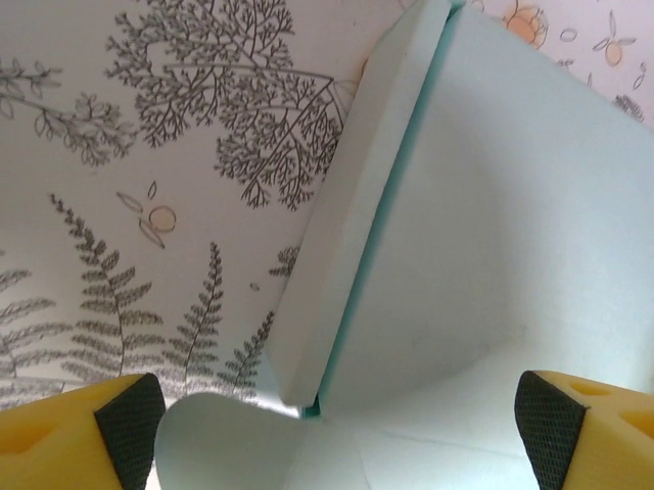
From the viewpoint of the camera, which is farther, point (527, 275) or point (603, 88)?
point (603, 88)

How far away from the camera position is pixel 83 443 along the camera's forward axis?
6.7 centimetres

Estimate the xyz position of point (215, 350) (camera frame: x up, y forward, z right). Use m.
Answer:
(-0.032, 0.123, -0.036)

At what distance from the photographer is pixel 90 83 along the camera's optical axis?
0.105m

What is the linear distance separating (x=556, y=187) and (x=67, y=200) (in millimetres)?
135

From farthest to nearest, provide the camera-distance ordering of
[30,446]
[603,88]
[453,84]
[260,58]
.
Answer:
[603,88] → [260,58] → [453,84] → [30,446]

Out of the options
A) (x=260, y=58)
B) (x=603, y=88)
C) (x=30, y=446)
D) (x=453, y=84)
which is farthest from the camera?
(x=603, y=88)

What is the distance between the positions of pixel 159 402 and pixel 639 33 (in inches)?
8.93

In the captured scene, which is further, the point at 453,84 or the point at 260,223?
the point at 260,223

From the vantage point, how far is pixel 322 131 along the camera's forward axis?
0.127 metres

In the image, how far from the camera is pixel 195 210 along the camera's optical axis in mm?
117

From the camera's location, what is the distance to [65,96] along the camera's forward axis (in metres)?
0.104

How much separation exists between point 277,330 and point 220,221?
0.037m

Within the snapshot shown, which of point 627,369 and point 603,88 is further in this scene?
point 603,88

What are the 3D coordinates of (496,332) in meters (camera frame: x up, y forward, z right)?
(-0.024, 0.111, 0.046)

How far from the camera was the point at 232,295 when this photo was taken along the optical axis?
0.403ft

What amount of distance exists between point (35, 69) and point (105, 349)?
0.077 m

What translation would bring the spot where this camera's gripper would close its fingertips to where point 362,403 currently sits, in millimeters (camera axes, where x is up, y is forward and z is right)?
(-7, 10, 6)

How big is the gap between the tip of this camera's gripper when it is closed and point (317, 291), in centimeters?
2.4

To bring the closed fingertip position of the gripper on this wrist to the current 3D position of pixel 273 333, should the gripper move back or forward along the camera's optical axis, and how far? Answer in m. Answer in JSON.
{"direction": "forward", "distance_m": 0.030}

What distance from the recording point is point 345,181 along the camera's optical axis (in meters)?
0.108

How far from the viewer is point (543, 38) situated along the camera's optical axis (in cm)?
15.2

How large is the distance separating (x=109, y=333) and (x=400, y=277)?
83 millimetres

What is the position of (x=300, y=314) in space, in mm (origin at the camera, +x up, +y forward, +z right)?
(-18, 106, -8)

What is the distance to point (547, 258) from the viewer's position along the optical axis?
0.114 m

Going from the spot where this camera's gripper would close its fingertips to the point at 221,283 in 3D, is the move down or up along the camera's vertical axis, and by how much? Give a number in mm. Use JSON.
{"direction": "up", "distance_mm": 23}
